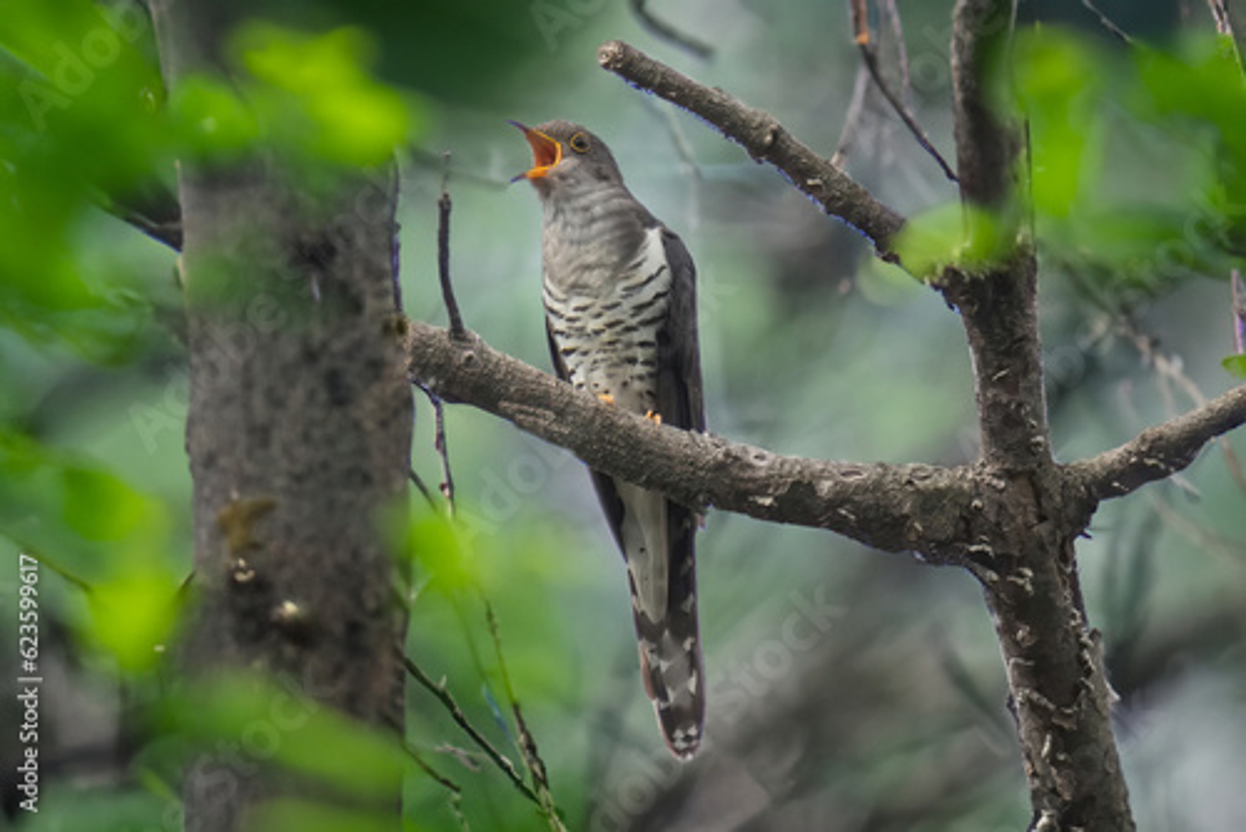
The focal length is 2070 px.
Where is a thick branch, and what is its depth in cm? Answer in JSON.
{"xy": [703, 457], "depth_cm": 81.9}
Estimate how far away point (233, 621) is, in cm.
54.2
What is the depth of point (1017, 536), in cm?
78.7
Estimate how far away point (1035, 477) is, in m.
0.784
